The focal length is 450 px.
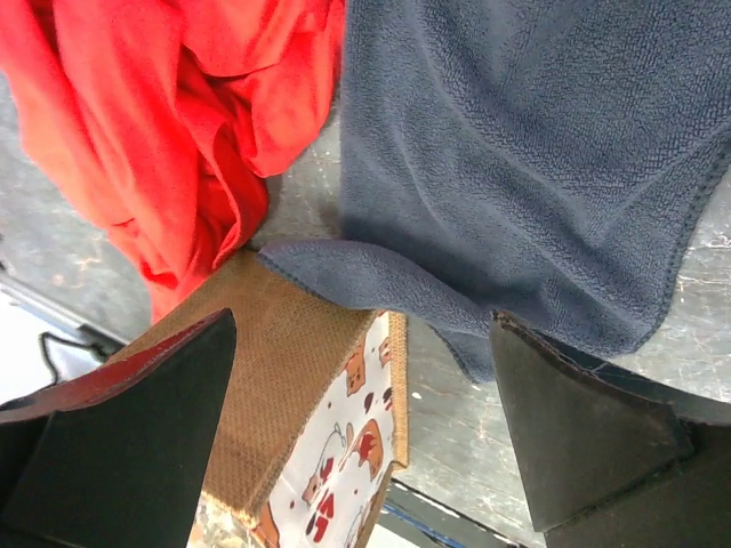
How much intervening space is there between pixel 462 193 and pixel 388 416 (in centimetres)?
20.3

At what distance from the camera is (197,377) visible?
0.384 ft

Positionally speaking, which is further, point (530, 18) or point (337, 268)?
point (337, 268)

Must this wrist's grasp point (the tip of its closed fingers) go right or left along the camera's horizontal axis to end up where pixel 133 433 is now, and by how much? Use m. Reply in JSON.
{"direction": "left", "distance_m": 0.043}

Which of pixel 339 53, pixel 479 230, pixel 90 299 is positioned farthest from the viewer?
pixel 90 299

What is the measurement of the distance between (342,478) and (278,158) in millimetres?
203

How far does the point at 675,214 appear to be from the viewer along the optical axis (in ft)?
0.605

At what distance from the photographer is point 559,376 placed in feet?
0.319

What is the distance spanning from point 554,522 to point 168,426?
0.090m

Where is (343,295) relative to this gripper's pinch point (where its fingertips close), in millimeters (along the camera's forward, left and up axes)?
(101, 11, 6)

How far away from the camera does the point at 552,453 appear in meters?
0.101

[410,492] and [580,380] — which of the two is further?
[410,492]

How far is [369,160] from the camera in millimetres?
237

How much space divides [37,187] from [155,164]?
29.8 cm

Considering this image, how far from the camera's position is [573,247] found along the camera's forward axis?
8.25 inches

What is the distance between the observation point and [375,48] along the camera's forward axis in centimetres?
20.1

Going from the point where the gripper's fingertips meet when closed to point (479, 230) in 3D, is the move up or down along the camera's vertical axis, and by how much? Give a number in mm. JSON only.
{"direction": "up", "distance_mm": 41}

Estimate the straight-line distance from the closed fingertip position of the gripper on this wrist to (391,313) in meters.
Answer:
0.148

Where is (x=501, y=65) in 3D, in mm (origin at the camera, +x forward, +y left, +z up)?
(183, -57, 87)

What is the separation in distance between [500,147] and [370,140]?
6.8 centimetres

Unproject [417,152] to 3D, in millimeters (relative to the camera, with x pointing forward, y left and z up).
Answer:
(223, -26, 62)

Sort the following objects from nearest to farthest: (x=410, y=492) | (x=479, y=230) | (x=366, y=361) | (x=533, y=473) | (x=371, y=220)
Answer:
(x=533, y=473), (x=479, y=230), (x=371, y=220), (x=366, y=361), (x=410, y=492)

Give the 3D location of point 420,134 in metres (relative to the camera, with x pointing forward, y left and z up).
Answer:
(0.218, -0.027, 0.069)

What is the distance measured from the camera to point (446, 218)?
0.777 ft

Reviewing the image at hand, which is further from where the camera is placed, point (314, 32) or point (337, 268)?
point (337, 268)

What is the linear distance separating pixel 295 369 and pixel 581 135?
0.181 meters

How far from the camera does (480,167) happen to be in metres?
0.213
